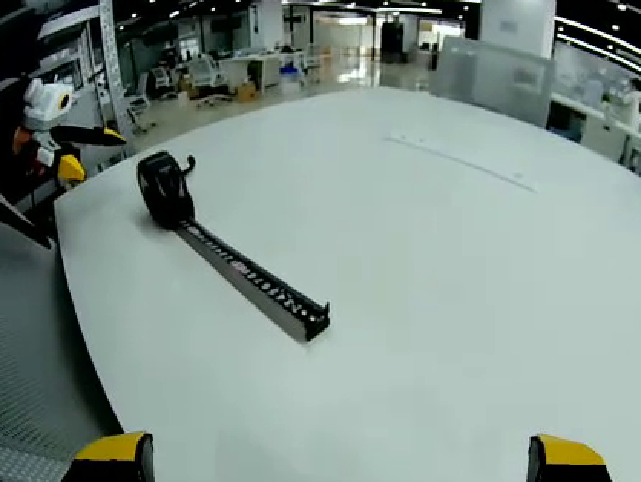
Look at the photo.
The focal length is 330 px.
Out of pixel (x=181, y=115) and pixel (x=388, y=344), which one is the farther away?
pixel (x=181, y=115)
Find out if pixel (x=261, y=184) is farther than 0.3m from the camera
yes
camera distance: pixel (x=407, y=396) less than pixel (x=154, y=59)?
yes
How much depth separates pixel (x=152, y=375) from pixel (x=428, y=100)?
0.659m
